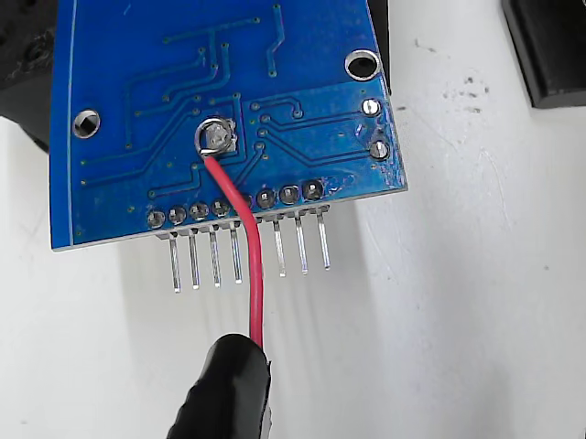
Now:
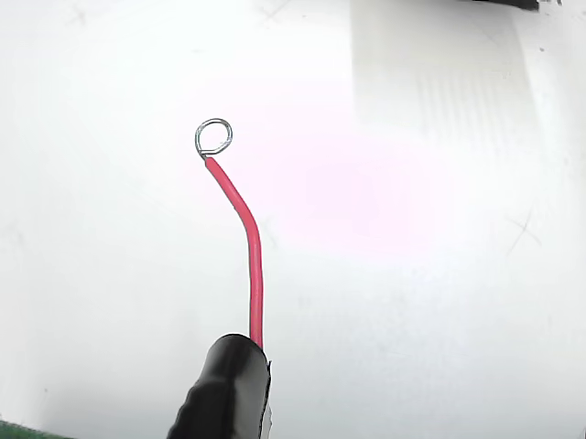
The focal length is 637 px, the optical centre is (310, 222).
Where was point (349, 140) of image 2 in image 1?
[133, 412]
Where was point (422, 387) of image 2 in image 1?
out of view
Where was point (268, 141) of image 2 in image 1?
[58, 421]
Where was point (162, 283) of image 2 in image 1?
out of view
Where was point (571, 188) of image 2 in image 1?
[428, 425]
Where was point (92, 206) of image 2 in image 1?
out of view
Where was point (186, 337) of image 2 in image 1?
out of view
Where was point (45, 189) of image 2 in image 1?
out of view
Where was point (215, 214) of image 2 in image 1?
out of view
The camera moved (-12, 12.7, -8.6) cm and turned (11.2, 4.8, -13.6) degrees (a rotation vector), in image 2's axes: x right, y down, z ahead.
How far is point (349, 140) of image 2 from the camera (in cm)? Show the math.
Match in image 1: (133, 412)
Lens distortion: too large to triangulate
Depth ≈ 27.9 cm
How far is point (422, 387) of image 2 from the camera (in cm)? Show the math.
Match in image 1: out of view, so can't triangulate
Depth ≈ 23.1 cm
